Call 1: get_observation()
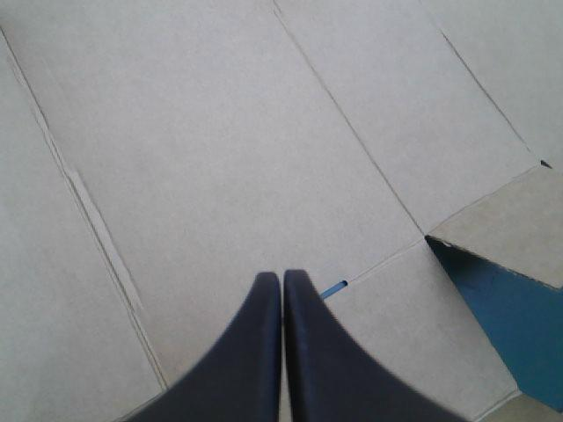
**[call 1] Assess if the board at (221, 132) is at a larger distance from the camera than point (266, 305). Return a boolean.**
True

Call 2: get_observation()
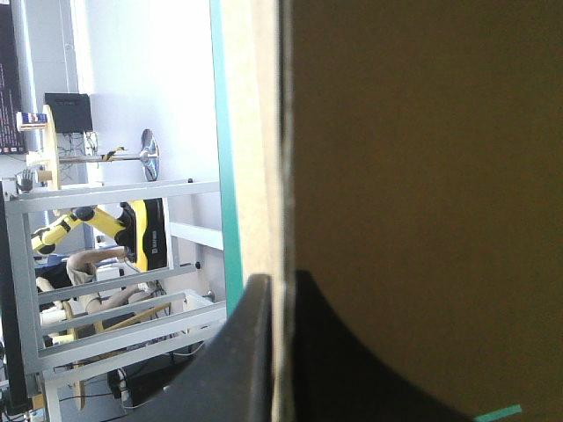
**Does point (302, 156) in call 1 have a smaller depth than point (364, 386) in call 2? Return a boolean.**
False

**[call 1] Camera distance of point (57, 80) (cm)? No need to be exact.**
29cm.

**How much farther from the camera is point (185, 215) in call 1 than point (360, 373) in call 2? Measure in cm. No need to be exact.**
20cm.

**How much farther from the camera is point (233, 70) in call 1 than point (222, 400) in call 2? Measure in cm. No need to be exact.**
24cm.

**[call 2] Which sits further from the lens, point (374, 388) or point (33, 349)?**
Point (33, 349).

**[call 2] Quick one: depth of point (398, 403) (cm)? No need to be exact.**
6cm.

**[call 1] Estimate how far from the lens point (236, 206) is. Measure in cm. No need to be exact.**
28cm.

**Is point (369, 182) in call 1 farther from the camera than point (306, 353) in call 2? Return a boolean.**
True

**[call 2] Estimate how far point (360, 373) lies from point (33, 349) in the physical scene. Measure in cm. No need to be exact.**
121cm.

